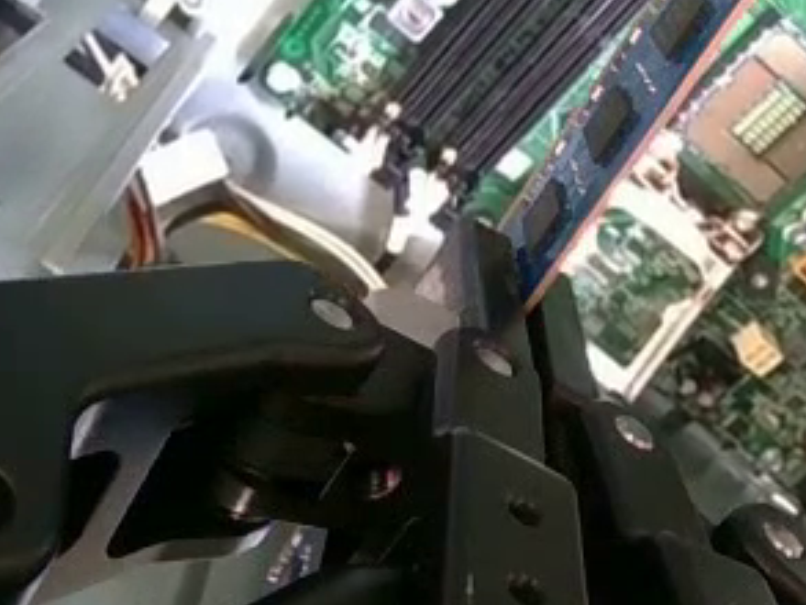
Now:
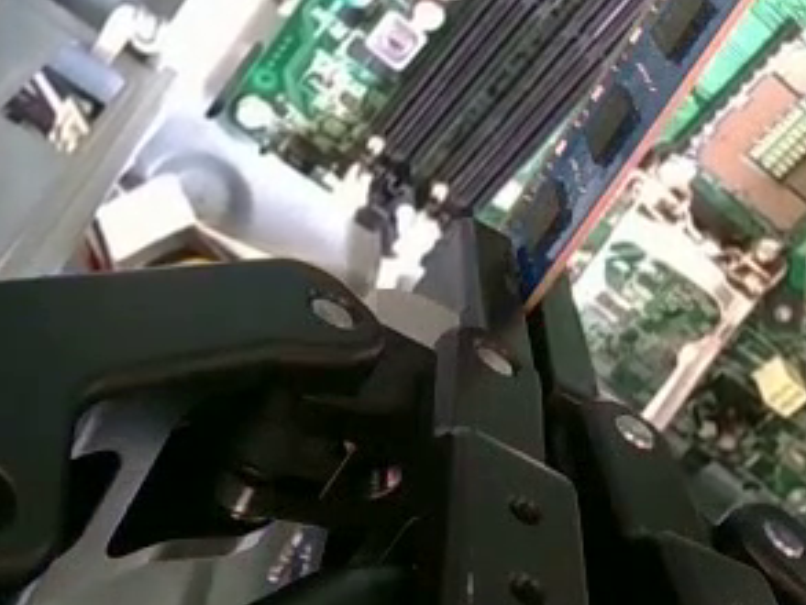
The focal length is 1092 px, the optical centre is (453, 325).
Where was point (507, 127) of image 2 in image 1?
[512, 98]
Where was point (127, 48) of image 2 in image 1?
[173, 12]
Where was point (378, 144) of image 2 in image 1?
[395, 109]
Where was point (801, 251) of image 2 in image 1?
[777, 222]
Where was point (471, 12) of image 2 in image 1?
out of view
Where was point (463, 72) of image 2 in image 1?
[473, 47]
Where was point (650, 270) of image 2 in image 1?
[639, 236]
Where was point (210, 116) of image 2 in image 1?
[242, 81]
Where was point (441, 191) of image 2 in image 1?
[451, 155]
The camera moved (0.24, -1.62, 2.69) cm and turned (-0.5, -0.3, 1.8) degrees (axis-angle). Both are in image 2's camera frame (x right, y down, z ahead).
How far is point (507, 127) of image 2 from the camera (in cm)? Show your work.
In image 1: (512, 98)
Lens distortion: small
Corrected for the turn = (512, 98) rotated by (0.5, 0.3, -1.8) degrees = (511, 86)
Disparity in y = 86 - 127 = -41 px
Pixels from centre = 86 - 325 = -239 px
Depth = (focal length * move down - pixels from centre * move ahead) / disparity = (1092 * (-1.62) - (-239) * 2.69) / (-41) = (-1769.04 - (-642.91)) / (-41) = -1126.13 / (-41) = 27.5 cm
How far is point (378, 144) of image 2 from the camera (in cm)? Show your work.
In image 1: (395, 109)
Lens distortion: small
Corrected for the turn = (395, 109) rotated by (0.5, 0.3, -1.8) degrees = (394, 101)
Disparity in y = 101 - 144 = -43 px
Pixels from centre = 101 - 325 = -224 px
Depth = (focal length * move down - pixels from centre * move ahead) / disparity = (1092 * (-1.62) - (-224) * 2.69) / (-43) = (-1769.04 - (-602.56)) / (-43) = -1166.48 / (-43) = 27.1 cm
